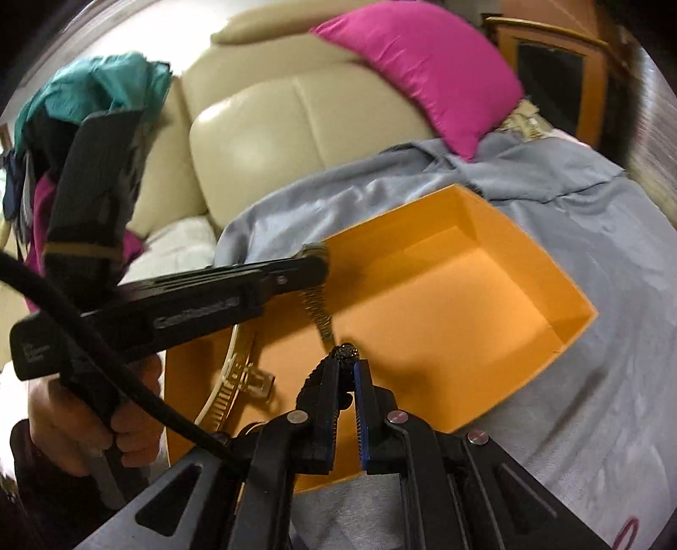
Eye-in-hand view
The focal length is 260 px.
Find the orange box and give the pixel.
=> [466, 296]
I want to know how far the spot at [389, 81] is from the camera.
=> 0.367 m.
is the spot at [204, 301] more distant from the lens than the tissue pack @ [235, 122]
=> This photo doesn't show any tissue pack.
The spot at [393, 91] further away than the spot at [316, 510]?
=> Yes.
